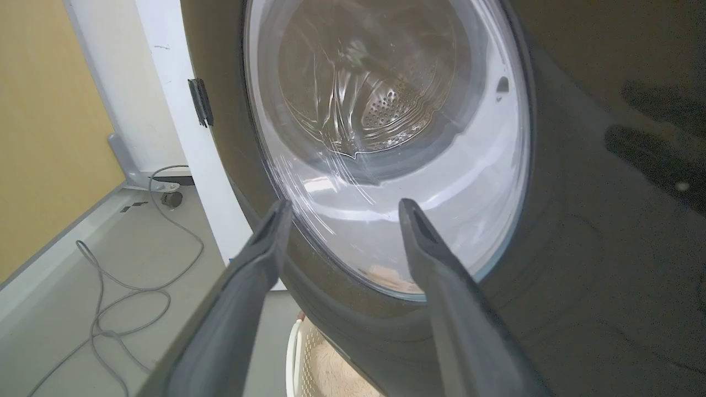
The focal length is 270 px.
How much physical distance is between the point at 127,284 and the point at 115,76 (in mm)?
648

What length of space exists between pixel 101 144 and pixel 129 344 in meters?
0.65

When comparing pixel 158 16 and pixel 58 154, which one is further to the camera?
pixel 58 154

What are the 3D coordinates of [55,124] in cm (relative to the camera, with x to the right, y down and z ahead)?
(-80.5, -18.7, 69.9)

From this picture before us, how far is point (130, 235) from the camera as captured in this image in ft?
2.72

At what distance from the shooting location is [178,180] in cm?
100.6

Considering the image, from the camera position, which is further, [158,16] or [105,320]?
[105,320]

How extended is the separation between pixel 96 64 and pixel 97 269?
0.62 m

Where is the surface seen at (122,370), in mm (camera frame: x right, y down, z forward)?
(-447, 353, 506)

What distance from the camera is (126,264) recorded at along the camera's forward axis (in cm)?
73.5

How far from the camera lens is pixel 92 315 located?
60.6 centimetres

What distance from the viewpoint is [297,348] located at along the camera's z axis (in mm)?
407

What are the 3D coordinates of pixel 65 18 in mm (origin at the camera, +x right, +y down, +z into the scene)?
(-789, -488, 692)

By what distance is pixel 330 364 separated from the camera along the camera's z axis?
41.3cm

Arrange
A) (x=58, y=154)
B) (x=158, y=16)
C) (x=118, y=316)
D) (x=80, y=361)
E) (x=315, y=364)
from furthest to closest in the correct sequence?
(x=58, y=154)
(x=118, y=316)
(x=80, y=361)
(x=315, y=364)
(x=158, y=16)

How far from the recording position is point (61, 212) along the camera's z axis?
72.5 centimetres

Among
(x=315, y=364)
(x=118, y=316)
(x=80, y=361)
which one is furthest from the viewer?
(x=118, y=316)

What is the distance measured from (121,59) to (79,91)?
0.505 ft

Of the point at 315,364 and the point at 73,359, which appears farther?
the point at 73,359

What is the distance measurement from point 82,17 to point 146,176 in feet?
1.71

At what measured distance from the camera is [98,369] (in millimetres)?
507

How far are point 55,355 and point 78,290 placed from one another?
184 millimetres

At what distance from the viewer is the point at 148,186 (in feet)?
3.20
